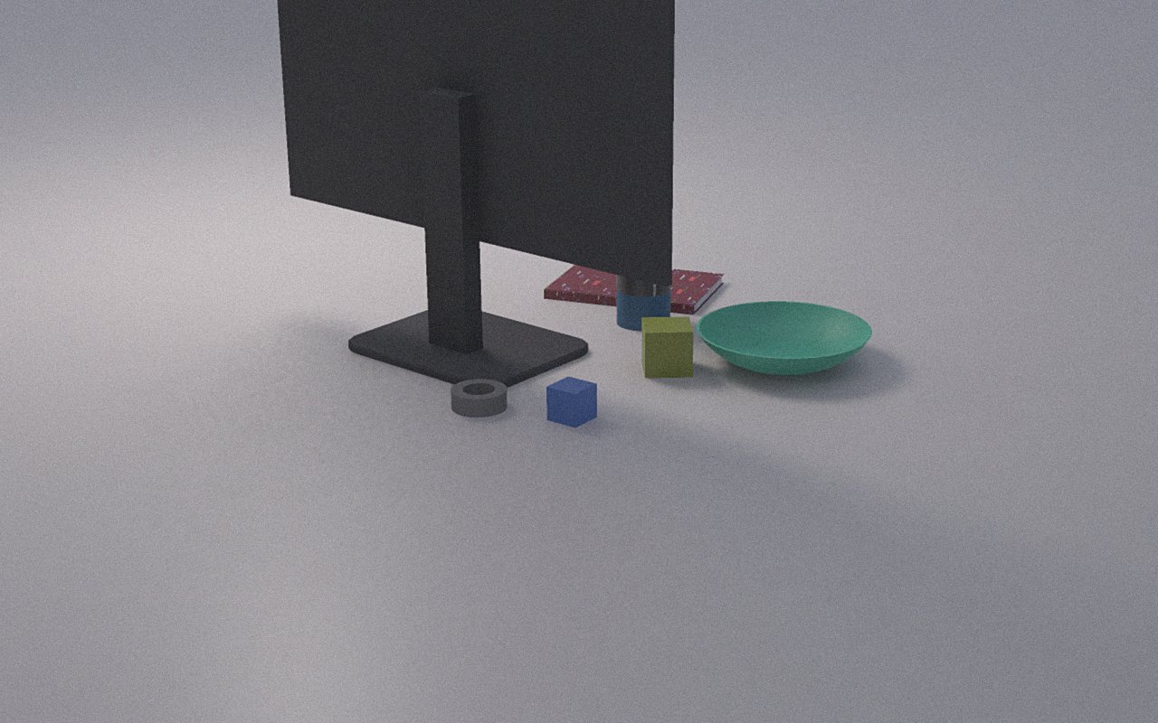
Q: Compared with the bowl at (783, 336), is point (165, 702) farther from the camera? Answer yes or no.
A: no
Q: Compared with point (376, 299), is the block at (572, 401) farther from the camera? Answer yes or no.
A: no
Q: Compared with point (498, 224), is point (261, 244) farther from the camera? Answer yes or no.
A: yes
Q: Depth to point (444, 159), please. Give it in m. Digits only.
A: 1.77
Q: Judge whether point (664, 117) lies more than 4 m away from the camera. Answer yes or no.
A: no
